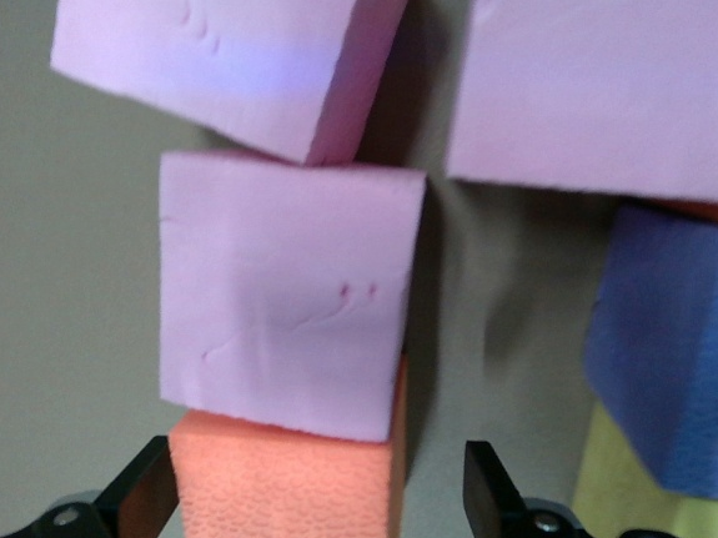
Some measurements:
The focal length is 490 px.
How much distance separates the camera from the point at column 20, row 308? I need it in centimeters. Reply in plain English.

The photo places the point at column 20, row 308 at a depth of 19.2 cm.

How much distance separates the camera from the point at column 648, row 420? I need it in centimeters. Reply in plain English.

The photo places the point at column 648, row 420 at a depth of 11.5 cm.

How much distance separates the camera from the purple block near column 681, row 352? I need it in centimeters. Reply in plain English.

The photo places the purple block near column 681, row 352 at a depth of 10.5 cm.

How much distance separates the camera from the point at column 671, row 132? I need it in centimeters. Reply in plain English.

The photo places the point at column 671, row 132 at a depth of 9.1 cm.

